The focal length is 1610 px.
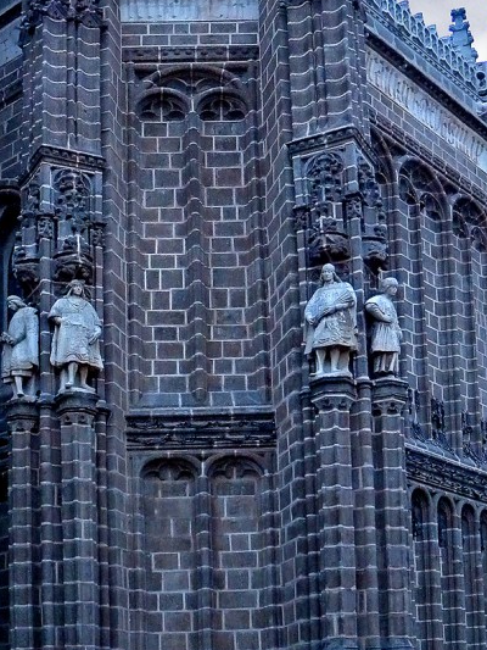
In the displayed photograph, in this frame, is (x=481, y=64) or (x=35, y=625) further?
(x=481, y=64)

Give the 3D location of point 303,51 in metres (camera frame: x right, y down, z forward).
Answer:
(1.05, -4.72, 27.84)

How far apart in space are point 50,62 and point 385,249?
6473 mm

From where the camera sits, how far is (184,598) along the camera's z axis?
26.7 m

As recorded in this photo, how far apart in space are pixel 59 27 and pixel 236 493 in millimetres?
8492

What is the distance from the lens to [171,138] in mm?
29086

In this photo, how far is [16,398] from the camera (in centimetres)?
2570

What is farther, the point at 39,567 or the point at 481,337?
the point at 481,337

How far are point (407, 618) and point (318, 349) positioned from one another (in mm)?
4387

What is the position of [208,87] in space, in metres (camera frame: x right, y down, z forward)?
(-0.63, -4.33, 29.27)

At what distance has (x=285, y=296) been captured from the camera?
27.3 metres

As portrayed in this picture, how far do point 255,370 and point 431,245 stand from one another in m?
7.53

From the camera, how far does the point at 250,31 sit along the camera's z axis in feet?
96.4

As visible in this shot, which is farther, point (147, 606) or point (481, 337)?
point (481, 337)

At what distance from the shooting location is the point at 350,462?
25600mm

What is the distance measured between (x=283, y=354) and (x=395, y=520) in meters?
3.47

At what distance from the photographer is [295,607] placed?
2591 cm

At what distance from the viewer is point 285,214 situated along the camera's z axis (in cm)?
2763

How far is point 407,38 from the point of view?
3347 centimetres

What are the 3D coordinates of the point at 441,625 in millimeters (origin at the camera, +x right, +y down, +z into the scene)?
(3678, 5570, 30499)

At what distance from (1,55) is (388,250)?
28.3 feet
